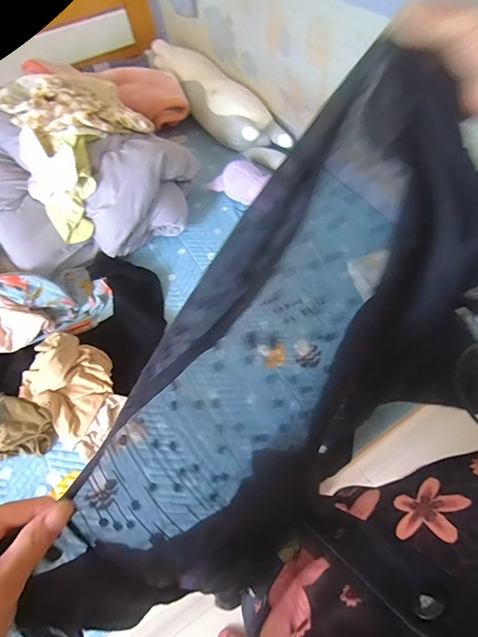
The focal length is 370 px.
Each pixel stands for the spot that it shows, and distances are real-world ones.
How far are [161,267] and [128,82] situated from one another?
0.777 meters

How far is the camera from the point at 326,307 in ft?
3.326

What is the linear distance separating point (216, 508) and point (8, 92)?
1304 mm

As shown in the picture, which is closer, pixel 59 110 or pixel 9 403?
pixel 9 403

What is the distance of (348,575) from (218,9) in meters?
1.716

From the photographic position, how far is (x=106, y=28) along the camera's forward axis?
71.66 inches

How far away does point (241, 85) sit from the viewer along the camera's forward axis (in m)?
1.497

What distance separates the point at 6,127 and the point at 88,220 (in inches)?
13.44

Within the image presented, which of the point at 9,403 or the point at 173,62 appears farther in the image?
the point at 173,62

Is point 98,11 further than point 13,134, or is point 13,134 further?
point 98,11

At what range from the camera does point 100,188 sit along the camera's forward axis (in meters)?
1.024

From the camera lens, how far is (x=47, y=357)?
90.9 cm

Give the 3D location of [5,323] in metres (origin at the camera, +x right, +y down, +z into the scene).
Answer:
(-0.631, 0.015, 1.010)

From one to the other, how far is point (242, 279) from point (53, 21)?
216.7cm

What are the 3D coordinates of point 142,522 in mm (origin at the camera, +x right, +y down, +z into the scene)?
(-195, 413, 755)

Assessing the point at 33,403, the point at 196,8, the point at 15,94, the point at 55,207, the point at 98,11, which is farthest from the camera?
the point at 98,11

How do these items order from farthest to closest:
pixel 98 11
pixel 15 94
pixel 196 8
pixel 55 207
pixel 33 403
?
1. pixel 98 11
2. pixel 196 8
3. pixel 15 94
4. pixel 55 207
5. pixel 33 403

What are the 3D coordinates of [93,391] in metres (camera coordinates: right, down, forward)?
(-0.355, 0.179, 0.910)

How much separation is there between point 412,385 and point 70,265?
0.947 metres

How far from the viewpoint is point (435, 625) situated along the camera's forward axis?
0.155 meters

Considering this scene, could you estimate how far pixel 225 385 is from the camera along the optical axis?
93.2 cm

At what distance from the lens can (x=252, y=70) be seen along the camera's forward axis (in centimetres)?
138.8

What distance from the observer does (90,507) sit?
0.782 m
